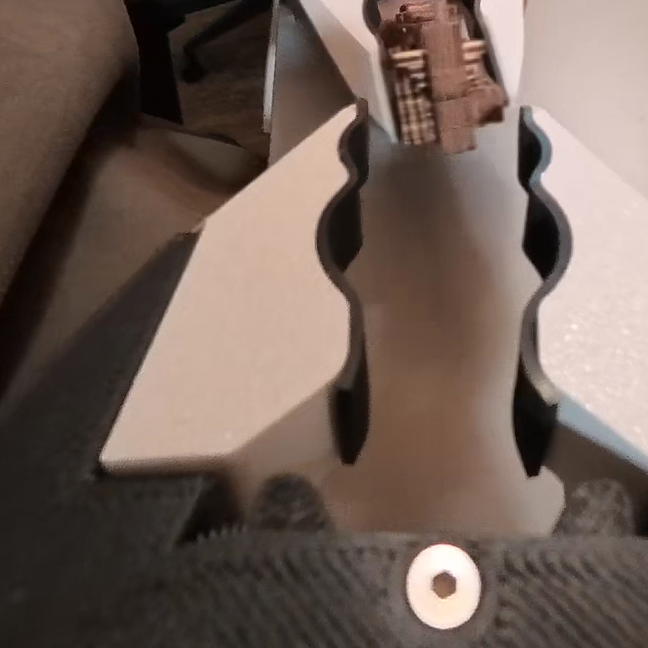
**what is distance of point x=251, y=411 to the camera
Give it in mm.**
Looks like 75 mm.

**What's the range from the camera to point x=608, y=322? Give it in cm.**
The depth is 7.6 cm.

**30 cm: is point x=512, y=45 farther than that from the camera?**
no

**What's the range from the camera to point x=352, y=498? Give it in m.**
Maybe 0.209 m.

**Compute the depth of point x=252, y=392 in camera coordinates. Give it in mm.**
Looks like 77 mm.

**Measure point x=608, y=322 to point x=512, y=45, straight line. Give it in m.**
I get 0.114 m.

